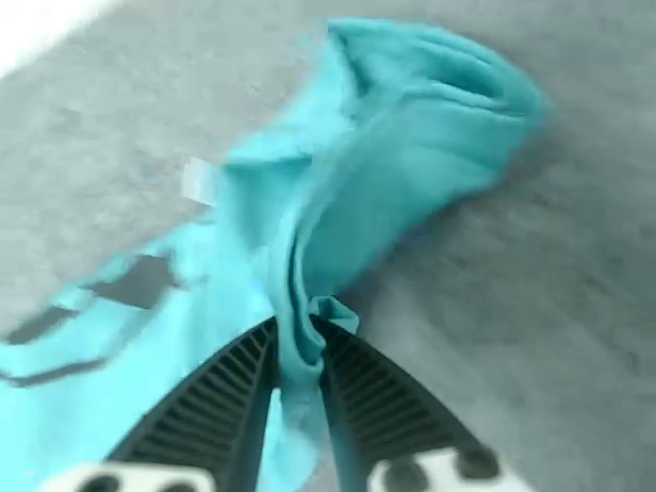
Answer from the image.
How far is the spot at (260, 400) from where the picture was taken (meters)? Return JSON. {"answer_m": 0.105}
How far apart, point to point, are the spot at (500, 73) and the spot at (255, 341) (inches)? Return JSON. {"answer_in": 4.5}
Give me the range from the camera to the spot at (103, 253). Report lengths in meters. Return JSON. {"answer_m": 0.236}
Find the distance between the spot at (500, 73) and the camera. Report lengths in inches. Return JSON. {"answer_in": 5.9}
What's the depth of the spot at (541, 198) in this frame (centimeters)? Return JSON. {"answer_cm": 16.0}
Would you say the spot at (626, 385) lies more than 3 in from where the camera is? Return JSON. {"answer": true}
